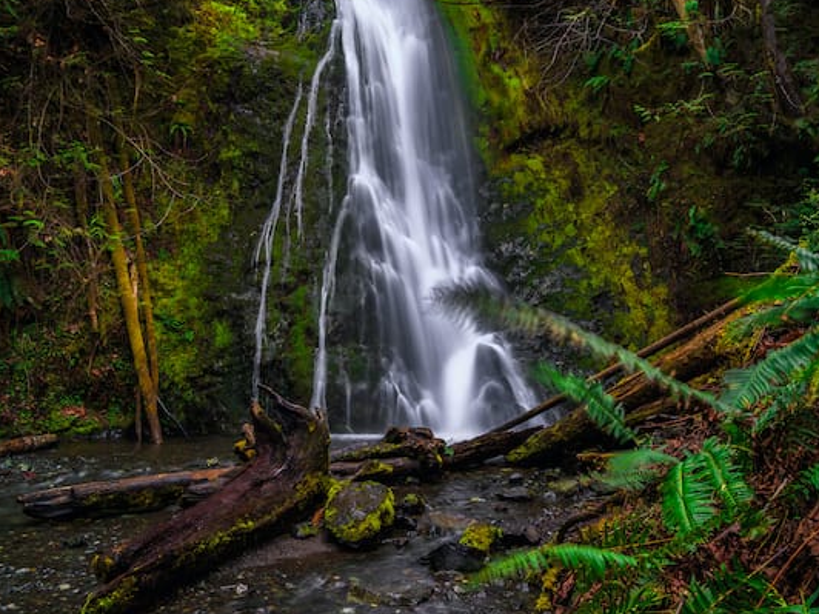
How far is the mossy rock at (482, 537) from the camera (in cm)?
366.2
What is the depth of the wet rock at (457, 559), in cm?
352.1
